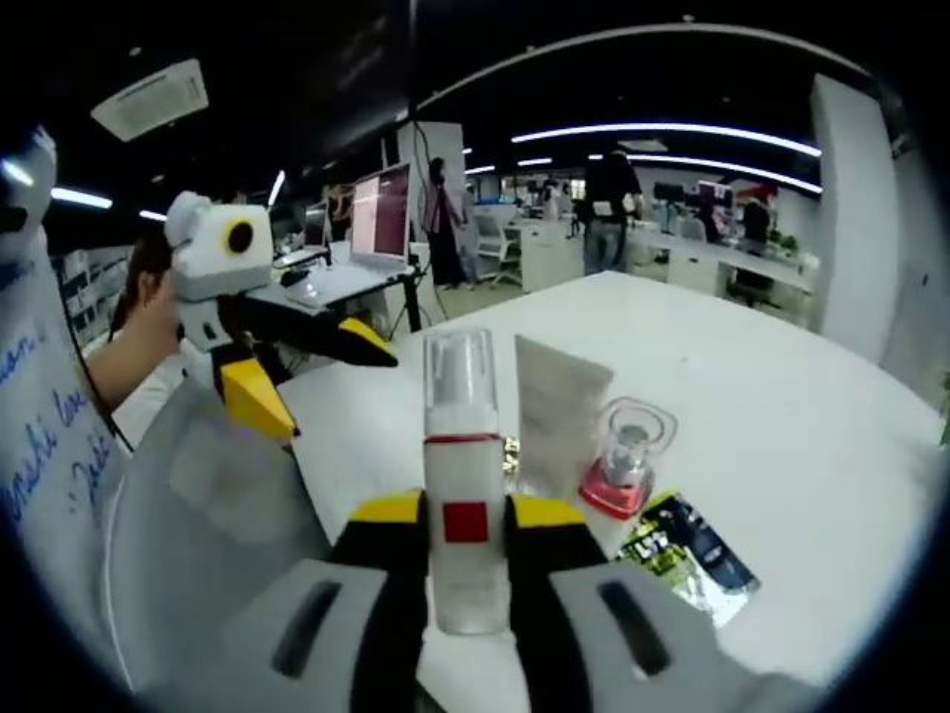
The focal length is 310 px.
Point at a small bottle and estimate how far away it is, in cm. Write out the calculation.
Location: (463, 441)
Endpoints: (426, 484), (504, 481)
Apparent size = sqrt((504 - 426)**2 + (484 - 481)**2) = 78 px
True size ~ 2.7 cm
Distance from the camera = focal length * true size / apparent size = 310 * 2.7 / 78 = 10.7 cm
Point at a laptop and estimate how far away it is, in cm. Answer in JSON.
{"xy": [377, 260], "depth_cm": 71.7}
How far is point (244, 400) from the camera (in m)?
0.114
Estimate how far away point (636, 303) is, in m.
0.756
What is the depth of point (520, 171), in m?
4.477
